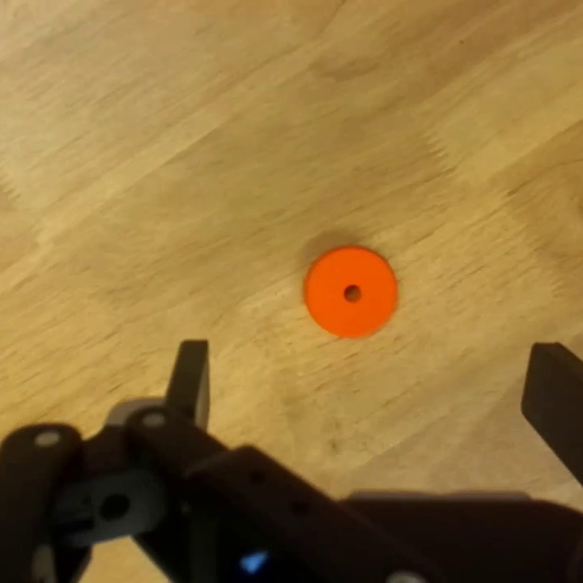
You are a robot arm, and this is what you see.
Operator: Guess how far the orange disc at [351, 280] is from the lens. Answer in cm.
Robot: I'd estimate 23.6 centimeters.
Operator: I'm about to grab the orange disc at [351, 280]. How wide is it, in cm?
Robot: roughly 3.7 centimeters
